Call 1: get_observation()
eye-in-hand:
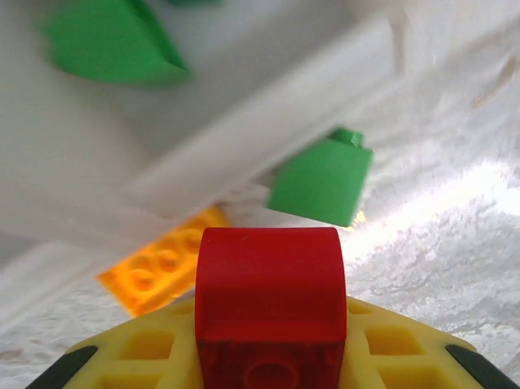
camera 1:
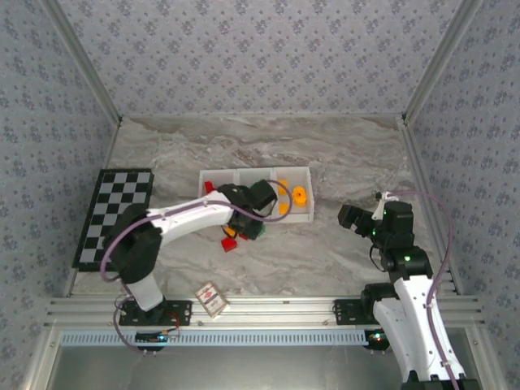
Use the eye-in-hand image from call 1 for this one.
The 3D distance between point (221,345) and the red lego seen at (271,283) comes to 16 millimetres.
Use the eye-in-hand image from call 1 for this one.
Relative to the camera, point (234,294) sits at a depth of 67 millimetres.
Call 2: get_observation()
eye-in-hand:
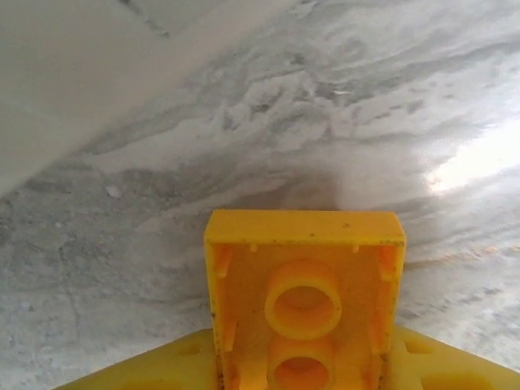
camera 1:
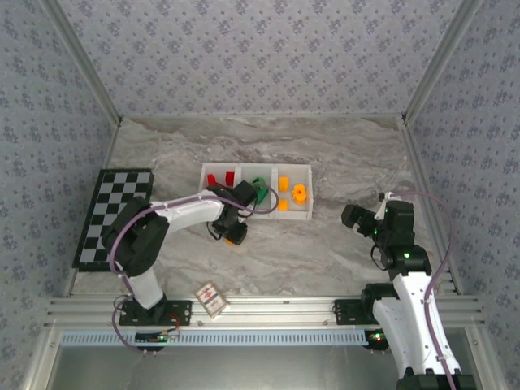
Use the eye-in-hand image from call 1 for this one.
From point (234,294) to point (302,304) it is 14 millimetres.
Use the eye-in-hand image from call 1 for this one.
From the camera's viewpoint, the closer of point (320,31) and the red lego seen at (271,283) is the red lego seen at (271,283).
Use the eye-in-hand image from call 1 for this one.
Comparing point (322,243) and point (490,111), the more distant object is point (490,111).
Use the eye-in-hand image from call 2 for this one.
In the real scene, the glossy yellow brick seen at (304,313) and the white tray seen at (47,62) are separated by 64 millimetres, point to point.
